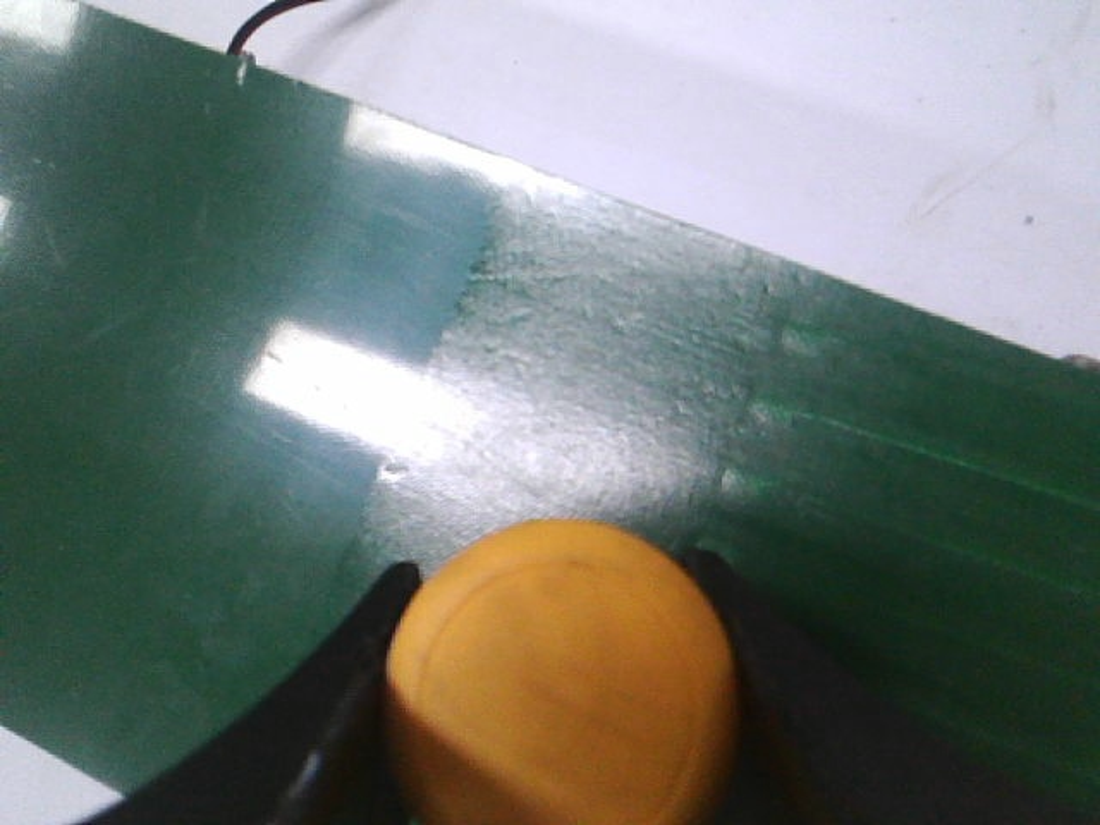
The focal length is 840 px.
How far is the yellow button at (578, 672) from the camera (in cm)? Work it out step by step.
Real size ≈ 3.6 cm
Edges: (387, 672), (734, 672)
Apparent size = 734 - 387 = 347 px
Depth = focal length · real size / apparent size = 840 · 3.6 / 347 = 8.7 cm
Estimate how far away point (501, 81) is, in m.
0.259
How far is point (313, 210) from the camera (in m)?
0.183
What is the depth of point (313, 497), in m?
0.173
